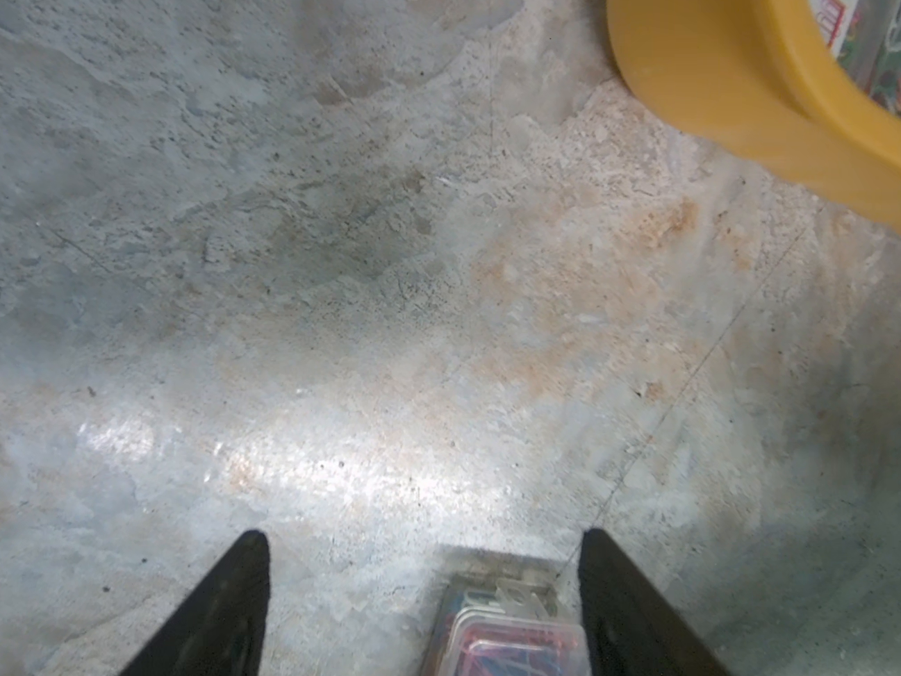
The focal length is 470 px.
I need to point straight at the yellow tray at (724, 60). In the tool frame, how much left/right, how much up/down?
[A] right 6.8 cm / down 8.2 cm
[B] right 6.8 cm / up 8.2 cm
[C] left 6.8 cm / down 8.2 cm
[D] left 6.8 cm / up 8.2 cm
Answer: B
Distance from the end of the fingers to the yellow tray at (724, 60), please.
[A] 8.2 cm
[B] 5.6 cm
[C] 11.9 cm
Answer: C
